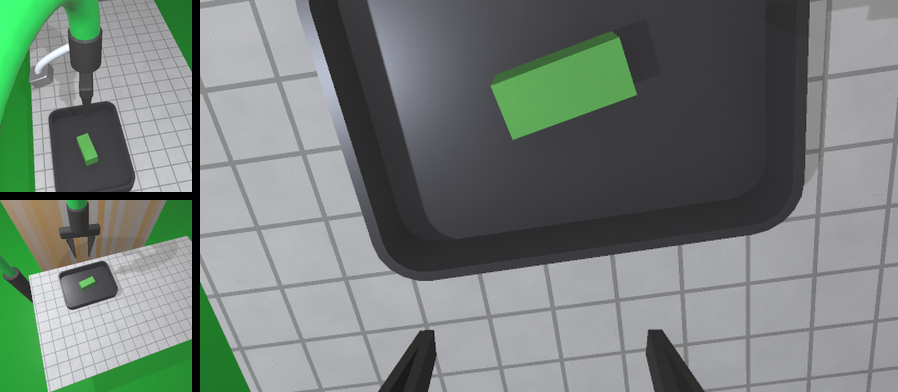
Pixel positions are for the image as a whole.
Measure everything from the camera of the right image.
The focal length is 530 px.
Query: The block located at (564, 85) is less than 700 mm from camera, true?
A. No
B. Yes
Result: B
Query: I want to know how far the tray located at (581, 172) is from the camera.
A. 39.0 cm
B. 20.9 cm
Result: A
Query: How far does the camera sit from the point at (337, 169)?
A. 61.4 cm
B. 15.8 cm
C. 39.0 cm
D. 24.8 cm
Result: C
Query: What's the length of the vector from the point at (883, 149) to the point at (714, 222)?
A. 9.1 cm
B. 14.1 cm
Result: B
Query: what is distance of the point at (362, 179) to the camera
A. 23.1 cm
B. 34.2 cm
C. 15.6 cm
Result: B
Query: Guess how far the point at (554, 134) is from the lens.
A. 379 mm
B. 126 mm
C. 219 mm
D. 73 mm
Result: A
